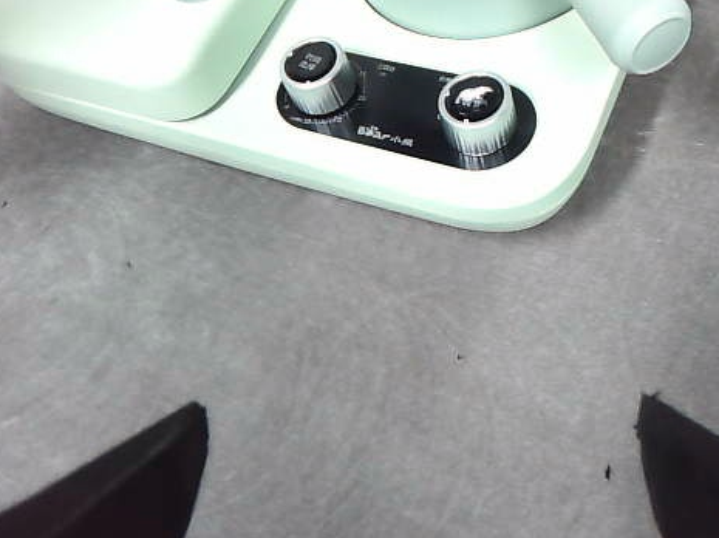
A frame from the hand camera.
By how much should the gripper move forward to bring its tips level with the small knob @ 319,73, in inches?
~9.3 inches
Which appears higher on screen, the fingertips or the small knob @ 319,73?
the small knob @ 319,73
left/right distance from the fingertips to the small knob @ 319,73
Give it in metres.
left by 0.049 metres
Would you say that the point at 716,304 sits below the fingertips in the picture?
no
